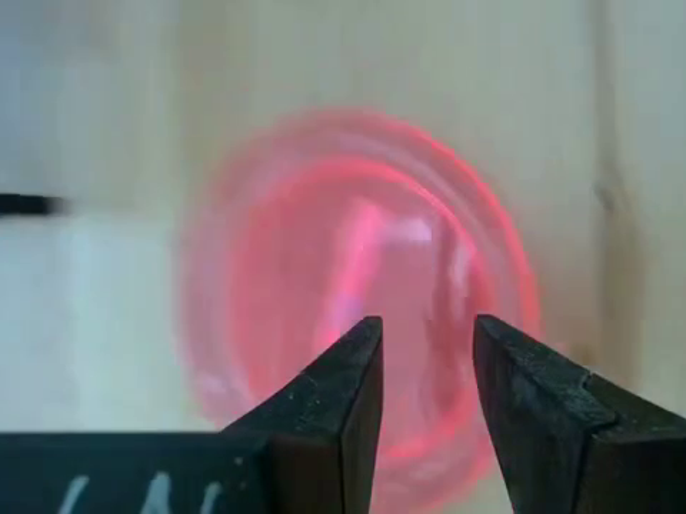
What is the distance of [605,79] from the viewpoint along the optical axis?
0.143 metres

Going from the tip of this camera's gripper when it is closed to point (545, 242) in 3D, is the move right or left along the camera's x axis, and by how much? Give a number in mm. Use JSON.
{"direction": "right", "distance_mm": 49}

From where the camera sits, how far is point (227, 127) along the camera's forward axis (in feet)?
0.727

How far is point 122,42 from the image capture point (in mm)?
255

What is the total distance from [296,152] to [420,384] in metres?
0.111

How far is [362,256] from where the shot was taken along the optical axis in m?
0.189

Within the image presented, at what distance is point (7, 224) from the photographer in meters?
0.316

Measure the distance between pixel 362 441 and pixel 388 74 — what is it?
0.482ft

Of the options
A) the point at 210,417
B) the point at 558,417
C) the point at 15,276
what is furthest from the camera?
the point at 15,276

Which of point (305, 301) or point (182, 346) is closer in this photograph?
point (305, 301)

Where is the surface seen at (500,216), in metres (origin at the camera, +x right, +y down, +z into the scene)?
(0.057, -0.015, 0.161)

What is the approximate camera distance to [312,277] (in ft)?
0.663

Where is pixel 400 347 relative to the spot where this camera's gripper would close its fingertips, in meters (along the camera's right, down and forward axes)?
(0.002, 0.016, 0.075)

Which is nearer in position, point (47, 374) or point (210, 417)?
point (210, 417)

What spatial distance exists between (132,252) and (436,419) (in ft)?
0.595

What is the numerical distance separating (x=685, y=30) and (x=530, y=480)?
0.467 feet

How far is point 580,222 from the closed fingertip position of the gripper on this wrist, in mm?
78

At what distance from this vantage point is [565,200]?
0.150 meters

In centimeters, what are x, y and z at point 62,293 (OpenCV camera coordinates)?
(-16.6, 2.2, 29.1)

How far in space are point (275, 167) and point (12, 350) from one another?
0.781 ft

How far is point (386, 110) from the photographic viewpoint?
0.595ft

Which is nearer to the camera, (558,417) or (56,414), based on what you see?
(558,417)

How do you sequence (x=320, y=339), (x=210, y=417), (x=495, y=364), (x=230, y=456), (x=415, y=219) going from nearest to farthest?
(x=230, y=456) → (x=495, y=364) → (x=415, y=219) → (x=320, y=339) → (x=210, y=417)

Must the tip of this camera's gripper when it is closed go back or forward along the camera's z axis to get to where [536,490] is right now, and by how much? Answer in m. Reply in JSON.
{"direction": "back", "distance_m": 0.038}

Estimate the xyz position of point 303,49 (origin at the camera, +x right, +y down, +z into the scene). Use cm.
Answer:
(-1.6, -8.8, 19.9)

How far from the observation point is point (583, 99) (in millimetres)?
146

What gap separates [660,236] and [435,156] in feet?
0.266
